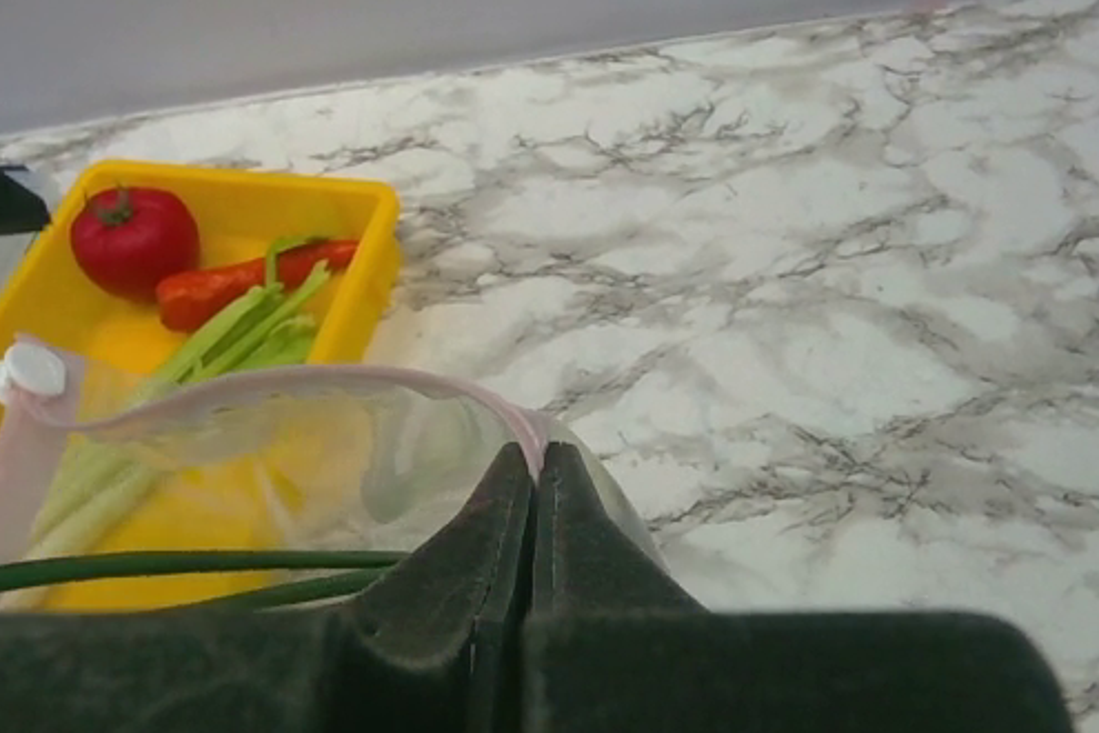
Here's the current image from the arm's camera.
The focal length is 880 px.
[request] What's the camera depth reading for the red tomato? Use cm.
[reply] 57.4 cm
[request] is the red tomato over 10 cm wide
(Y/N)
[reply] N
